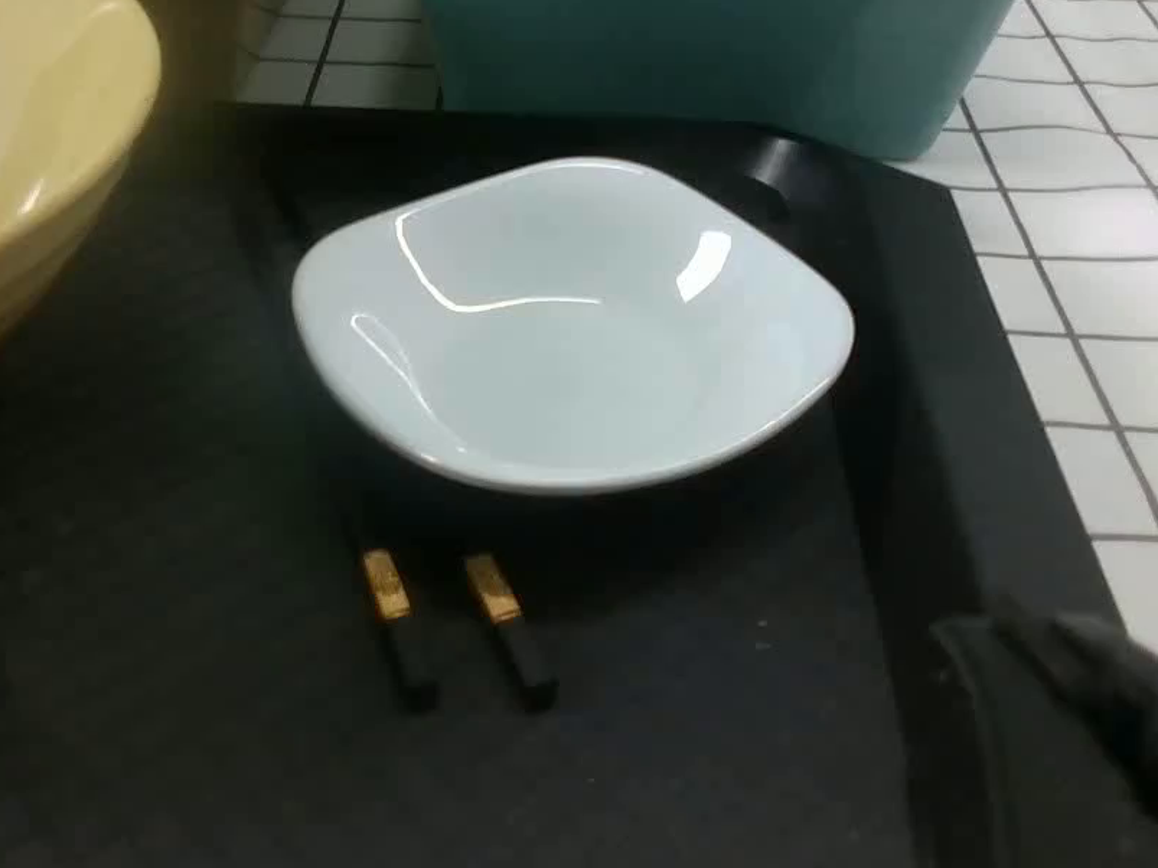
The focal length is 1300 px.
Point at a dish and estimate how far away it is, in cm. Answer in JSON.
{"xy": [571, 323], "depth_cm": 37.0}
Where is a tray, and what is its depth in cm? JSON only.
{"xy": [25, 639], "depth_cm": 29.0}
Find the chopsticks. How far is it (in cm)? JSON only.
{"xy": [403, 649], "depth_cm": 28.4}
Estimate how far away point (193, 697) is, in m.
0.279
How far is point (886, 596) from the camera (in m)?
0.301
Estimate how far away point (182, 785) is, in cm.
26.3
